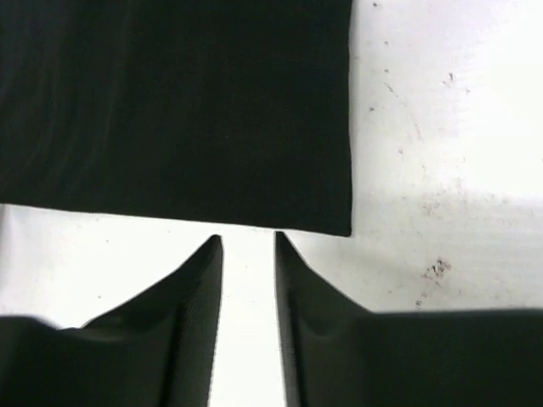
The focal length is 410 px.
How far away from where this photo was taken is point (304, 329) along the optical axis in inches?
2.70

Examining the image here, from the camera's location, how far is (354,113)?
191 mm

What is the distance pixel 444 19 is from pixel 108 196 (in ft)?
0.823

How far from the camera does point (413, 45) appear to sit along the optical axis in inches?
6.81

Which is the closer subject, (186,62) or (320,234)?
(320,234)

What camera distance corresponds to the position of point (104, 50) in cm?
29.8

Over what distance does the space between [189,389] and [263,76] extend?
0.546 feet

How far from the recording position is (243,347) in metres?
0.240

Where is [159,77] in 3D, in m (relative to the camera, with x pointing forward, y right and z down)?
(0.264, -0.074, -0.083)

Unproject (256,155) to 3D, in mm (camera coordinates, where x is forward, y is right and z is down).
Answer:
(222, -8, -26)

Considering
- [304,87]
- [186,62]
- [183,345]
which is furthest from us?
[186,62]

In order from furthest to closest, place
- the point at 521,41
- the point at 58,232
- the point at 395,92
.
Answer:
the point at 58,232
the point at 395,92
the point at 521,41

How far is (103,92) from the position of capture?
302mm

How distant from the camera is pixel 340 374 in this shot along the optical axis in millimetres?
49

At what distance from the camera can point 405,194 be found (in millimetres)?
180

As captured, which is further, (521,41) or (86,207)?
(86,207)

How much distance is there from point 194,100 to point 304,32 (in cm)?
8.2

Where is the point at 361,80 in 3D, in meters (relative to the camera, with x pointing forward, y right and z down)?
(0.188, 0.042, -0.057)

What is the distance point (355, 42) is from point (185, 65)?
11.2 cm

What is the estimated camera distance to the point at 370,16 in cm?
18.3

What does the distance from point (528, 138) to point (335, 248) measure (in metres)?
0.093

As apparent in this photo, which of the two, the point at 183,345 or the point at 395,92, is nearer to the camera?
the point at 183,345

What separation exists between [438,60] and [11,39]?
41.4 cm
